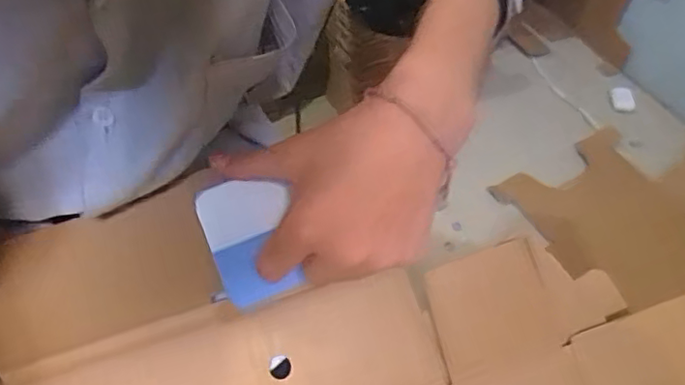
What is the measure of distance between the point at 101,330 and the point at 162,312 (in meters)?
0.038

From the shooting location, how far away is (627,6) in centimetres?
109.6

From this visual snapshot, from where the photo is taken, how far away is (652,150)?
40.89 inches

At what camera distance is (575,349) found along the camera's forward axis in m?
0.387

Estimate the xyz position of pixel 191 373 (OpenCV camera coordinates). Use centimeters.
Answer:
(-9.7, 11.6, 37.1)

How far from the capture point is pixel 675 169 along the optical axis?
1.017 meters

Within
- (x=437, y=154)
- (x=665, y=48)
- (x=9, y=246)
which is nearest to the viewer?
(x=437, y=154)

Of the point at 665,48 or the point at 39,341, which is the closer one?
the point at 39,341

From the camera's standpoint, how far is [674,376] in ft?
1.291

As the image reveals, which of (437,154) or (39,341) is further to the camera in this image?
(39,341)

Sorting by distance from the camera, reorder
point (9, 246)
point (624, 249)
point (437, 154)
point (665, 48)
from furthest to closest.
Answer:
point (665, 48) → point (624, 249) → point (9, 246) → point (437, 154)

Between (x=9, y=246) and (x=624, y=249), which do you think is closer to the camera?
(x=9, y=246)

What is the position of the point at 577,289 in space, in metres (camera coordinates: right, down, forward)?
(0.162, 0.067, 0.401)

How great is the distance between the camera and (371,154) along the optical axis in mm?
296

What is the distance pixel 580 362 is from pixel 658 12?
2.973ft

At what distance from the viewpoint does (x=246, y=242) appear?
0.348m

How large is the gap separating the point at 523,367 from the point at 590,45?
1.009 meters

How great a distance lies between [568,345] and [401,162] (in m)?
0.192

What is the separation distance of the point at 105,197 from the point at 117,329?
0.099 meters

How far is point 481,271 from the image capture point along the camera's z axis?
1.245 ft

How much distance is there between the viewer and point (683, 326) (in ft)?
1.304

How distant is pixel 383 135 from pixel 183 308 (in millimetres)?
182

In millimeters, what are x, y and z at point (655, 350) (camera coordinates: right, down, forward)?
(213, 108, 394)
